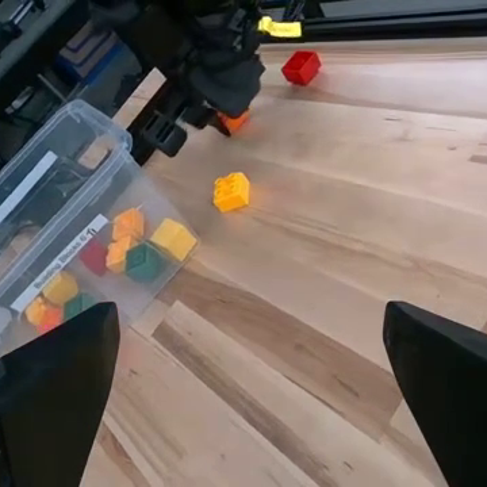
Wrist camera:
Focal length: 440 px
Which direction, right or left, would a camera pan that heads toward the green brick at (145, 263)?

left

Would a coin placed midway between the red block at (302, 66) and the yellow block at (172, 237) be on the right of the yellow block at (172, 237) in the photo?

yes

Suppose a robot labels objects in order along a horizontal pass, and the small yellow cube at (232, 184) gets an earlier label than the green brick at (145, 263). Did it start at the right or left?

right

In the camera's image, would moving the red block at (302, 66) straight to the right head it toward the yellow block at (172, 237)?

no

